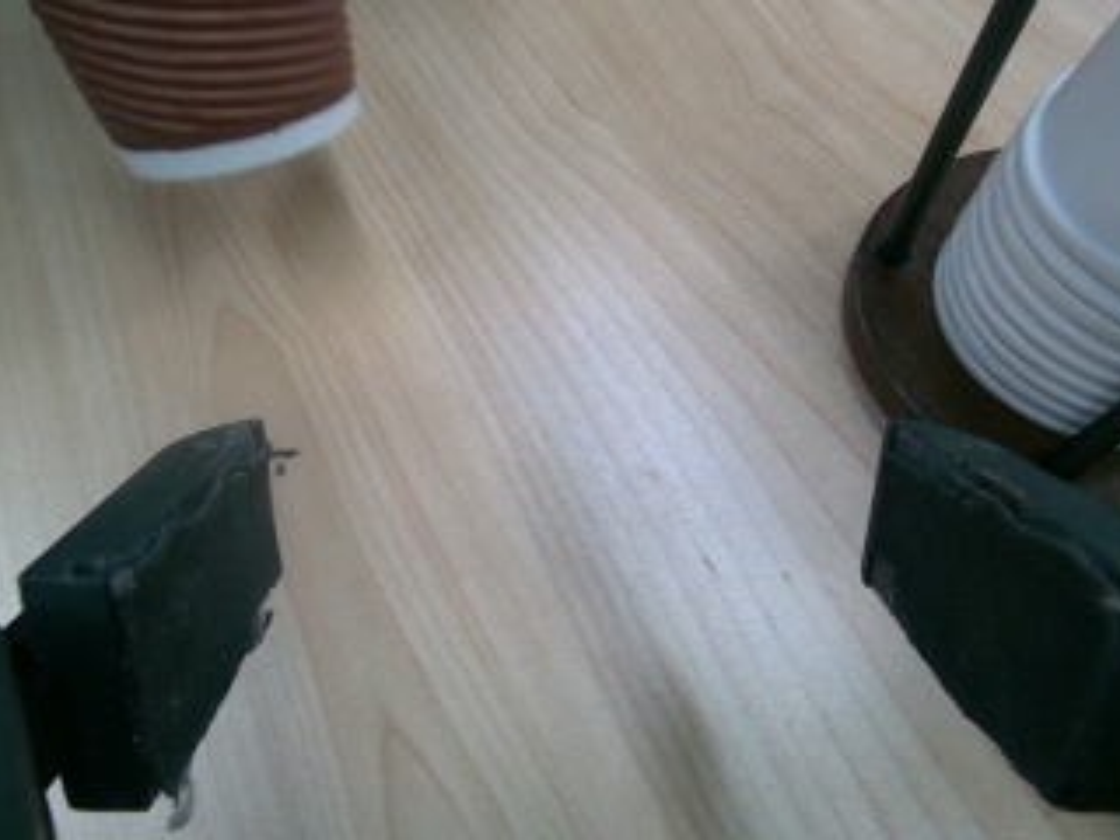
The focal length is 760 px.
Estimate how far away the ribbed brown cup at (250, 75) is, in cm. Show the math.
Real span: about 6.0 cm
Edge pixels: (71, 75), (351, 75)
Span in the image = 351 - 71 = 280 px
Distance = focal length * real span / span in the image = 760 * 6.0 / 280 = 16.3 cm
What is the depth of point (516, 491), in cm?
18.7
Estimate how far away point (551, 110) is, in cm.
24.6
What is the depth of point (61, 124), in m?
0.264
